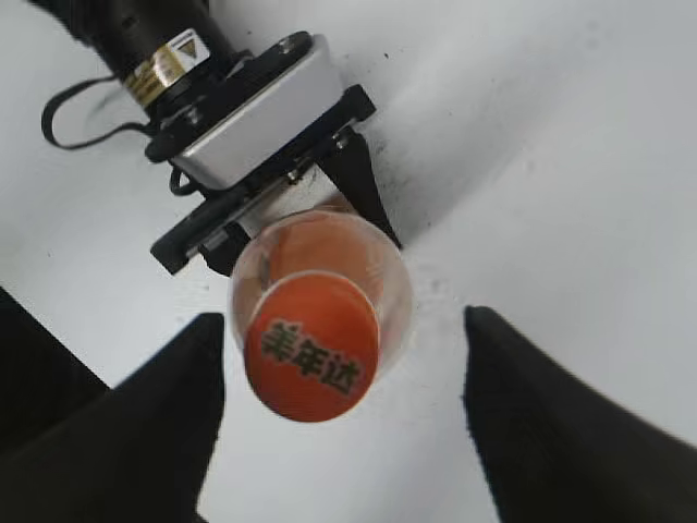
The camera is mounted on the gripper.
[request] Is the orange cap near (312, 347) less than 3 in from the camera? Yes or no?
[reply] No
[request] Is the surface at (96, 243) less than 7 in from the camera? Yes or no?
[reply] No
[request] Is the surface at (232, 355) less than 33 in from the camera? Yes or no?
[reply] Yes
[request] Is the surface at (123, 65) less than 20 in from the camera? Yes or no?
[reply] Yes
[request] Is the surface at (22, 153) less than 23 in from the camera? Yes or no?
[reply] Yes
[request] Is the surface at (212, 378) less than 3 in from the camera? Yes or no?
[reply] No
